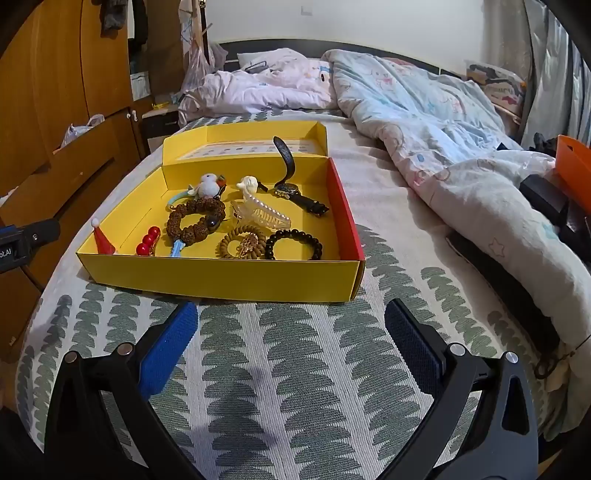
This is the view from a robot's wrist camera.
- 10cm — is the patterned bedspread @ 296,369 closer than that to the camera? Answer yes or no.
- no
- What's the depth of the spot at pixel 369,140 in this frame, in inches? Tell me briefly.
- The spot at pixel 369,140 appears at a camera distance of 24in.
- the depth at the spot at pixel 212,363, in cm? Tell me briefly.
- The camera is separated from the spot at pixel 212,363 by 17cm.
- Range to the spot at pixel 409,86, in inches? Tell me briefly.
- The spot at pixel 409,86 is at a depth of 35in.
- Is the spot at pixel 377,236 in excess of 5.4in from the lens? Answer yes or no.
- yes
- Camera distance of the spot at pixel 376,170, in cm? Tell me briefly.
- In camera coordinates, the spot at pixel 376,170 has a depth of 45cm.
